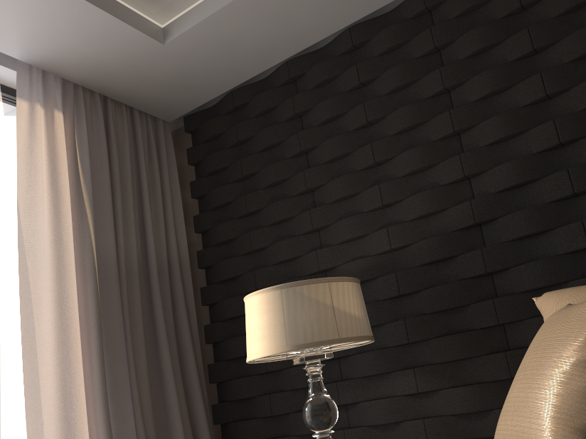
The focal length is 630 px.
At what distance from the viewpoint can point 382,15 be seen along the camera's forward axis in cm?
286

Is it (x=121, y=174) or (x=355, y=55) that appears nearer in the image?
(x=355, y=55)

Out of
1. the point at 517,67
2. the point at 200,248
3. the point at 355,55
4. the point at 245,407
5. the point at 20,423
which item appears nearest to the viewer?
the point at 517,67

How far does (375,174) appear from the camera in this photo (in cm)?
280

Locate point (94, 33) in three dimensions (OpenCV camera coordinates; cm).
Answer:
(-85, -81, 279)

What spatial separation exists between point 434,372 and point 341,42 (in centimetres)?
158

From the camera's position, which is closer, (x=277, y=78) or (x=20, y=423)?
(x=20, y=423)

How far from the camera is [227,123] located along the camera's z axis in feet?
11.3

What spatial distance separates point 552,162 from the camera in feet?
7.44

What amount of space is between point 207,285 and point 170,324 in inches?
11.6

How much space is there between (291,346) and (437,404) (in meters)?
0.77

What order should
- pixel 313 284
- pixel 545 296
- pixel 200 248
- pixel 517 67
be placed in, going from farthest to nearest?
1. pixel 200 248
2. pixel 517 67
3. pixel 313 284
4. pixel 545 296

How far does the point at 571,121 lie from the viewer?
221 centimetres

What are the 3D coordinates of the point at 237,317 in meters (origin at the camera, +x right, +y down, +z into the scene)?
(-0.28, 0.50, 3.26)

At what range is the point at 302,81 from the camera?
315cm

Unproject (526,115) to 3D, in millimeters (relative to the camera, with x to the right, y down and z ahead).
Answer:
(907, -405, 2341)

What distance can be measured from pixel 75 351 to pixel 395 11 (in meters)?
2.03

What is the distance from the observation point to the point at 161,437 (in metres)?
3.03

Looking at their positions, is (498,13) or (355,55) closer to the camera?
(498,13)

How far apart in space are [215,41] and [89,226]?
1024 millimetres

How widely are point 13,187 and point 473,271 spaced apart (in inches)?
89.7

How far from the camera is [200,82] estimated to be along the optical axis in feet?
10.9

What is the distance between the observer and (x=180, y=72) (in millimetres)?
3189
